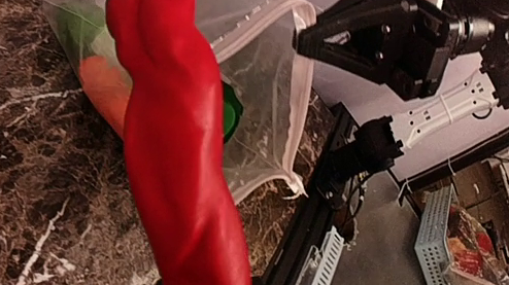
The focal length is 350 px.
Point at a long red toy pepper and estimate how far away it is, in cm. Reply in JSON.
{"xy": [173, 121], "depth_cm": 7.7}
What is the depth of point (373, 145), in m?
0.546
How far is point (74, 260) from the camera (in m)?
0.303
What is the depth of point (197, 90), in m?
0.078
